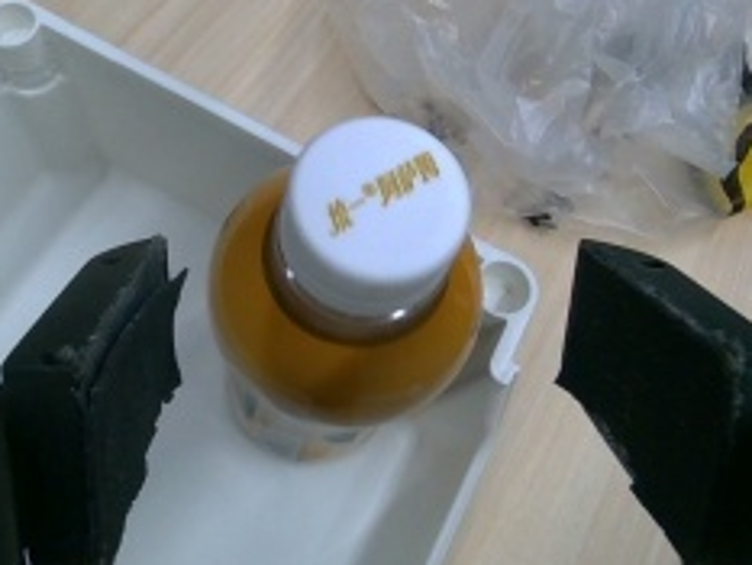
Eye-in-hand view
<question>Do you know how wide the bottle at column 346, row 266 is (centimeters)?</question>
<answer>5.6 centimeters</answer>
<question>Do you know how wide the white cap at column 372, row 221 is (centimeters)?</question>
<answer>2.9 centimeters</answer>
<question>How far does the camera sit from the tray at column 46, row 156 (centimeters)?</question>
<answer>27.6 centimeters</answer>
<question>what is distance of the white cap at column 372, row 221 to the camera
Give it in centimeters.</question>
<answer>10.9 centimeters</answer>
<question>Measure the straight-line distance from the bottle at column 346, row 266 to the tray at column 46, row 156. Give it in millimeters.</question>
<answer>206 millimeters</answer>
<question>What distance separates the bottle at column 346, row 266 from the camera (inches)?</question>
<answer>4.2 inches</answer>
